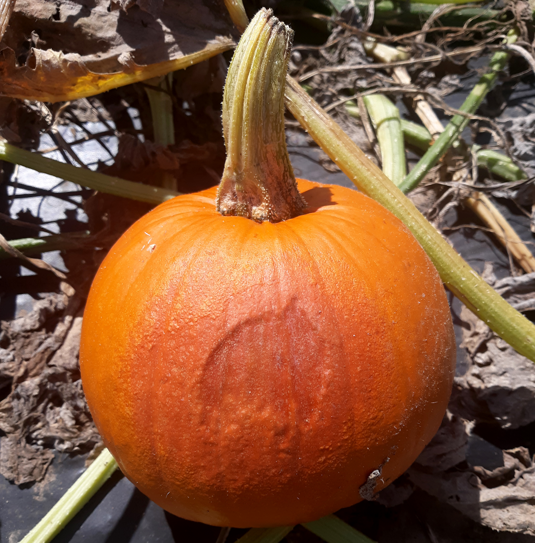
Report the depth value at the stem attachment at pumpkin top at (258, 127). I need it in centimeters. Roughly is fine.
27 cm
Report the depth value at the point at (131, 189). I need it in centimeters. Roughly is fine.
37 cm
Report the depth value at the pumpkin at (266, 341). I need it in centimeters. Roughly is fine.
24 cm
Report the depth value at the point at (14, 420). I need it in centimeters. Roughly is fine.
33 cm
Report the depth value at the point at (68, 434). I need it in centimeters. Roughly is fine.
34 cm
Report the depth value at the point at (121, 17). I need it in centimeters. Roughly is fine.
34 cm
